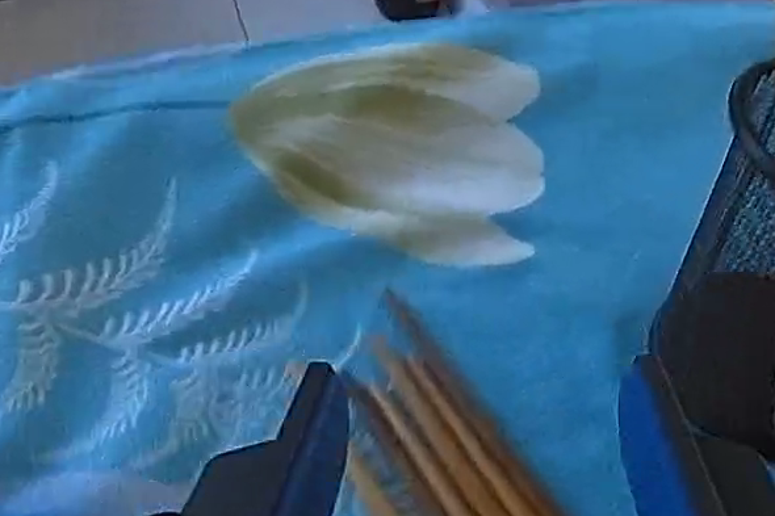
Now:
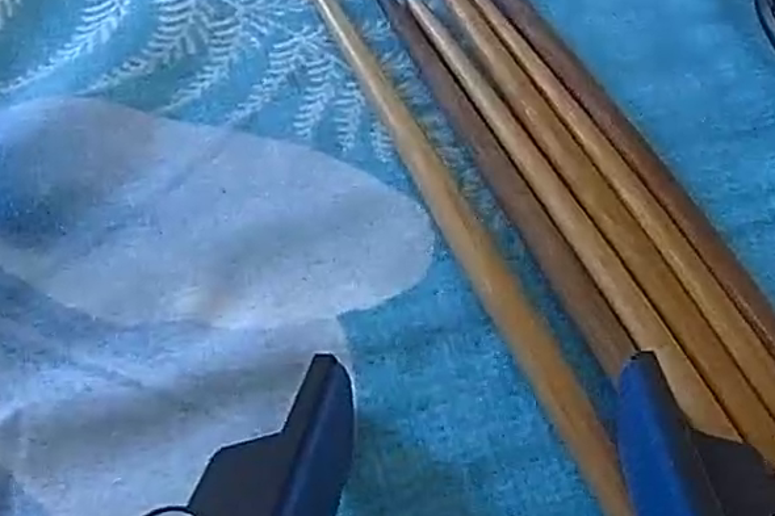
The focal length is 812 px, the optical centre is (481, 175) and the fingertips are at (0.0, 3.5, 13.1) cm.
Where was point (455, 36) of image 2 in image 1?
[407, 418]
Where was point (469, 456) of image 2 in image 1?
out of view
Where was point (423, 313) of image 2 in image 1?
out of view
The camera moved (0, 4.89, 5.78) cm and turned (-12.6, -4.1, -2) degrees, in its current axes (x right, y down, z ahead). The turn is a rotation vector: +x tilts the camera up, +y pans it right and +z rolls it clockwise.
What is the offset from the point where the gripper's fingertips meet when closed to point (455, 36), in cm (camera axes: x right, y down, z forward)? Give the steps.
In image 1: (407, 418)
Lens distortion: small
With the camera's turn undone = (407, 418) rotated by (12.6, 4.1, 2) degrees = (462, 230)
Parallax in y = 230 - 36 = 194 px
Pixels from centre = 230 - 175 = 55 px
Depth = (focal length * move down - pixels from centre * move ahead) / parallax = (812 * 4.89 - 55 * 5.78) / 194 = (3970.68 - 317.9) / 194 = 3652.78 / 194 = 18.8 cm
Right of the camera = (x - centre x) * depth / focal length = (455 - 481) * 18.8 / 812 = -0.6 cm
Down from the camera = (y - centre y) * depth / focal length = (36 - 175) * 18.8 / 812 = -3.2 cm
From the fingertips = (right, down, depth) - fingertips = (-0.6, -3.2, 18.8) - (0.0, 3.5, 13.1) = (-0.6, -6.7, 5.7) cm
Between the fingers? no
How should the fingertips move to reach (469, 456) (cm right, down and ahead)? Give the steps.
In image 1: out of view, so can't triangulate
Estimated depth ≈ 12.3 cm
Right of the camera ≈ -0.2 cm
Down from the camera ≈ 4.5 cm
From the fingertips = (right, down, depth) - fingertips = (-0.2, 4.5, 12.3) - (0.0, 3.5, 13.1) = (-0.2, 1.0, -0.8) cm
Between the fingers? yes
